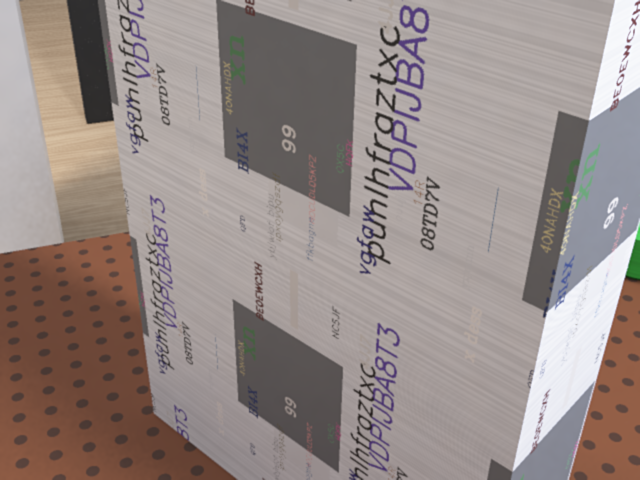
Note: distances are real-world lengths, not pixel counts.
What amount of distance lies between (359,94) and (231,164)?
6.9 centimetres

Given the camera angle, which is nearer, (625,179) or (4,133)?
(625,179)

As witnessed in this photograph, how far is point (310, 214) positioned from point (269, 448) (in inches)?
5.01

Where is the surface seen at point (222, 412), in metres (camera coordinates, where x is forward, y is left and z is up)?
(0.359, 0.043, -0.076)

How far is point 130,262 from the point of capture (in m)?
0.518

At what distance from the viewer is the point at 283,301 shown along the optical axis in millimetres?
292

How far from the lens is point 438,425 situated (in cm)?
26.1

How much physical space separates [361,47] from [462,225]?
0.055 m

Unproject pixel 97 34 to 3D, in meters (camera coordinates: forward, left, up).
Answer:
(2.184, 0.595, 0.549)

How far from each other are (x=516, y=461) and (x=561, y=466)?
5.6 centimetres

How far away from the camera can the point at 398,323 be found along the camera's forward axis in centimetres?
25.4

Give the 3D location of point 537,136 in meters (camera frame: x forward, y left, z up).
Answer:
(0.193, -0.051, 0.024)

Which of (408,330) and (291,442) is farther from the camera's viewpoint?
(291,442)

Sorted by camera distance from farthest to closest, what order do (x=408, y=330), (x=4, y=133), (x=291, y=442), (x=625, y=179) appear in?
(x=4, y=133), (x=291, y=442), (x=408, y=330), (x=625, y=179)

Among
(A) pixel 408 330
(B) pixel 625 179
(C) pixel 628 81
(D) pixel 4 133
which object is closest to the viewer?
(C) pixel 628 81

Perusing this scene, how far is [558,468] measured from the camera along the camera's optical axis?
0.290 m

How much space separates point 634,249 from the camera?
49.7cm

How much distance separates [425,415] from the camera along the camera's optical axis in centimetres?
26.4

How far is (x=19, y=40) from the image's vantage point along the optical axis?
1165 millimetres

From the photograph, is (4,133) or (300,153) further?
(4,133)

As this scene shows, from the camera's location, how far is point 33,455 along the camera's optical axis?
38.7 centimetres

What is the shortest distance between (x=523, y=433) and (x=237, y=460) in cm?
16.7

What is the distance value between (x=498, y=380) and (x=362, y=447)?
7.9cm
